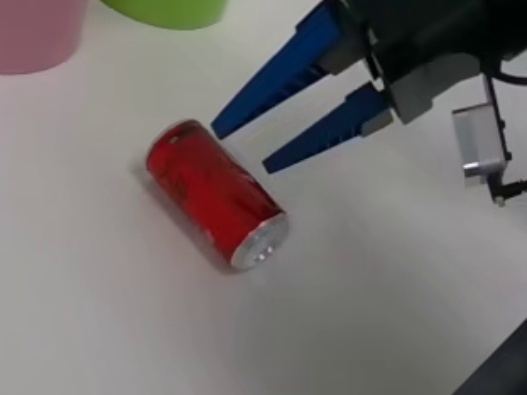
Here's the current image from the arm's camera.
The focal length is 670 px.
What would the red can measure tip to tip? It's about 11.3cm long.
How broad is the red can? roughly 5.0cm
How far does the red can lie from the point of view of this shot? Its depth is about 43.6cm.
